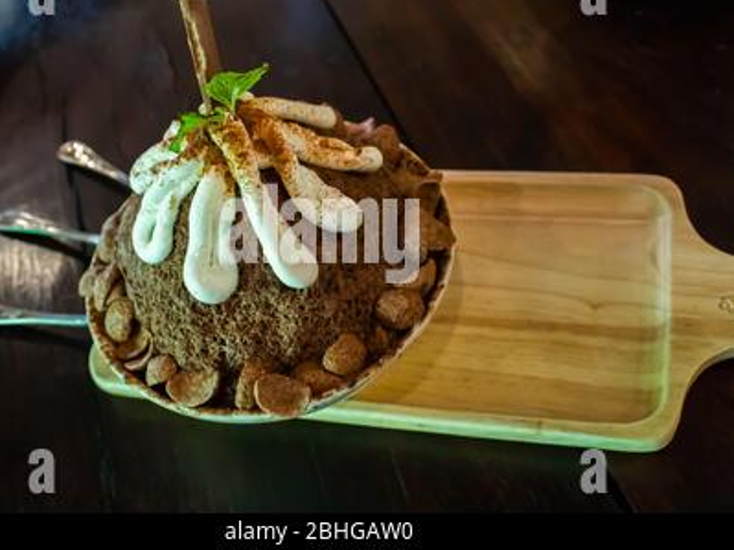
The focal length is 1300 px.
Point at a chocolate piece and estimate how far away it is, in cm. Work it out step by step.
Location: (282, 396)
Edges: (254, 389), (308, 401)
Size in the image = √((308 − 254)² + (401 − 389)²) = 55 px
Actual size ≈ 2.3 cm
Depth = focal length × actual size ÷ size in the image = 1300 × 2.3 ÷ 55 = 54.4 cm
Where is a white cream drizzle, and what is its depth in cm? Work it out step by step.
Location: (269, 223)
Edges: (217, 129), (306, 287)
Size in the image = √((306 − 217)² + (287 − 129)²) = 181 px
Actual size ≈ 7.5 cm
Depth = focal length × actual size ÷ size in the image = 1300 × 7.5 ÷ 181 = 53.9 cm
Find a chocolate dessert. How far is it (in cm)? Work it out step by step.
Location: (256, 262)
Edges: (98, 346), (425, 166)
Size in the image = √((425 − 98)² + (346 − 166)²) = 373 px
Actual size ≈ 16.1 cm
Depth = focal length × actual size ÷ size in the image = 1300 × 16.1 ÷ 373 = 56.1 cm
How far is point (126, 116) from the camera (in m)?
0.766
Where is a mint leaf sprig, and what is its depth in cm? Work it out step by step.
Location: (221, 96)
Edges: (168, 146), (267, 65)
Size in the image = √((267 − 168)² + (146 − 65)²) = 128 px
Actual size ≈ 5.4 cm
Depth = focal length × actual size ÷ size in the image = 1300 × 5.4 ÷ 128 = 54.8 cm
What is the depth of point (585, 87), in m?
0.713
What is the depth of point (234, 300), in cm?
55.4
